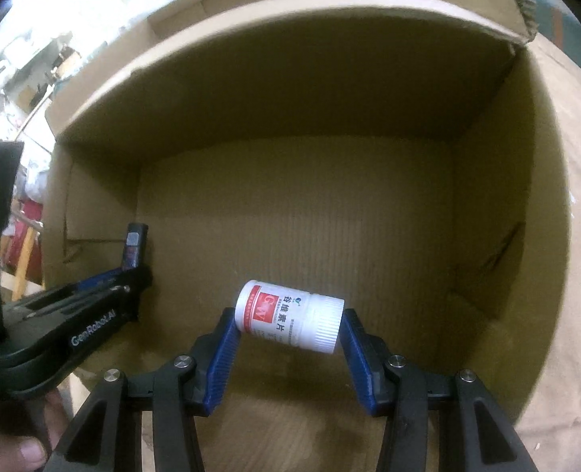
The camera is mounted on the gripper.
Taking depth into account, the white pill bottle at column 289, row 315 and the surface at column 298, row 157 are 11.2 cm apart.
Relative to the camera, the box floor at column 293, row 215 sits at a depth of 16.9 cm.
Comparing the surface at column 314, row 183 and the white pill bottle at column 289, row 315, the smaller distance from the camera belongs to the white pill bottle at column 289, row 315.
The camera is separated from the surface at column 413, row 64 by 7.4 cm.
Of the surface at column 338, row 243 and the surface at column 267, row 323, the lower depth value goes to the surface at column 267, row 323.
Seen from the camera, the surface at column 311, row 165 lies at a depth of 16.6 cm.
The distance from the box floor at column 293, row 215 to the surface at column 314, row 183 is 2.7 cm.
Relative to the camera, the surface at column 298, row 157 sits at a depth of 16.8 cm.
